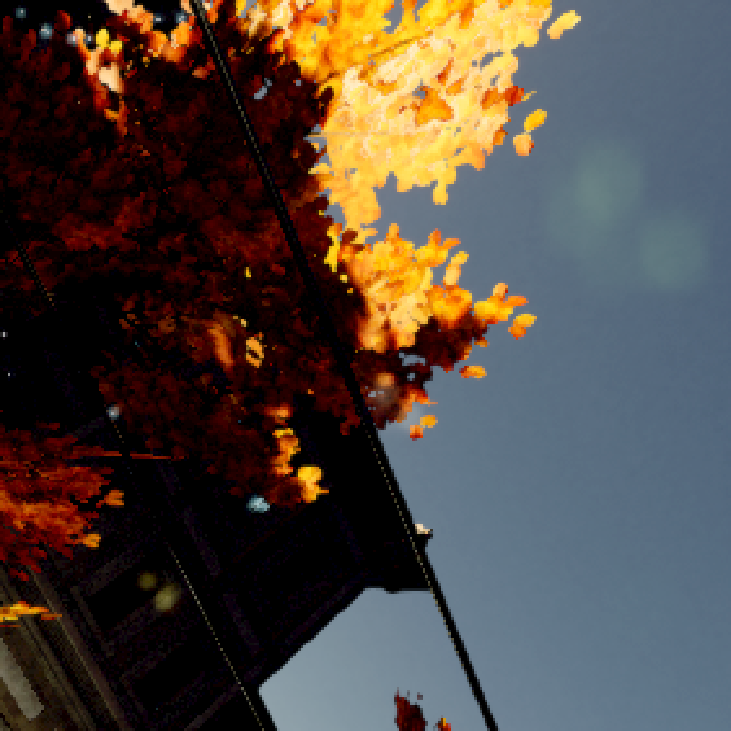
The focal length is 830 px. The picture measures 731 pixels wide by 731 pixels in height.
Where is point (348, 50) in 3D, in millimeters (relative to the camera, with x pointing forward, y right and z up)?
(6983, -190, 2368)

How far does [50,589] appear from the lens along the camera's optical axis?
11.0m

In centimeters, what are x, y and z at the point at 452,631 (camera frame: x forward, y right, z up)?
(239, 25, -78)

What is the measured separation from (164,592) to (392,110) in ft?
29.0

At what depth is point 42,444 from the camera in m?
6.44

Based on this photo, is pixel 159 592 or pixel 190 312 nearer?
pixel 190 312

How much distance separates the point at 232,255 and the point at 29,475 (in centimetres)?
250

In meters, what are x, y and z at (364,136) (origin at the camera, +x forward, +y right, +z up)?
(6.82, -0.06, 1.70)

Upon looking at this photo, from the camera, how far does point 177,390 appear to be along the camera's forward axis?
7.83 m

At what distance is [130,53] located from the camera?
6.74 metres

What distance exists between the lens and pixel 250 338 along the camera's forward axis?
751cm

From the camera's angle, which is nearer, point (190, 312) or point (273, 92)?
point (273, 92)

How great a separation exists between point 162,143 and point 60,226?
1097 mm

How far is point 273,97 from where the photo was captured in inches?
265

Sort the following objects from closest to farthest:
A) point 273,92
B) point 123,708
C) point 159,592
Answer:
1. point 273,92
2. point 123,708
3. point 159,592

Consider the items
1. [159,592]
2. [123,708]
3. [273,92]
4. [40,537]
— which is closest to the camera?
[273,92]

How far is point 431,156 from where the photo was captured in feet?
21.3

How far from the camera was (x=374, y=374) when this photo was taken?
747 cm

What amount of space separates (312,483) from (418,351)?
171 centimetres

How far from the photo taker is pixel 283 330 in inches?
293

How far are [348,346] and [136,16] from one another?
3101 millimetres

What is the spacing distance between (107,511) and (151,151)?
766cm
